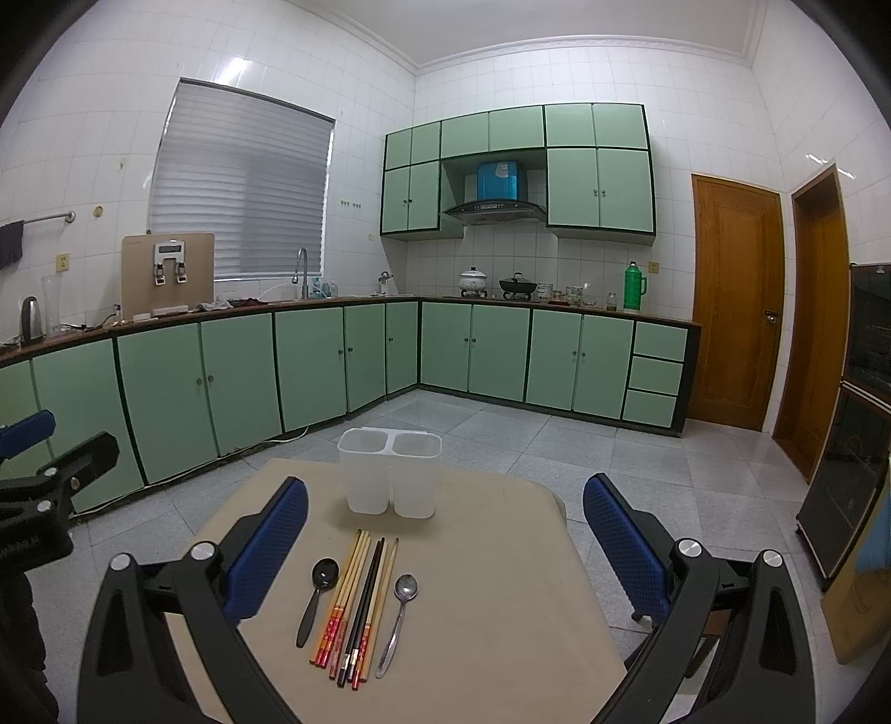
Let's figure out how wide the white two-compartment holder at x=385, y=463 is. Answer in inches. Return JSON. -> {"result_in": 5.7}
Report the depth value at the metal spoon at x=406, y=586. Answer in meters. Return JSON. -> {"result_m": 0.361}
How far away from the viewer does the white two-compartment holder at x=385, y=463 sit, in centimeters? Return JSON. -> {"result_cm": 47.1}
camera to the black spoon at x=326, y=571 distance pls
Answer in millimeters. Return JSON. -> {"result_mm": 365}
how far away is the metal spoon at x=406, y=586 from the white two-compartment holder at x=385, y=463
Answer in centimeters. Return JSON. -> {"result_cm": 17.7}
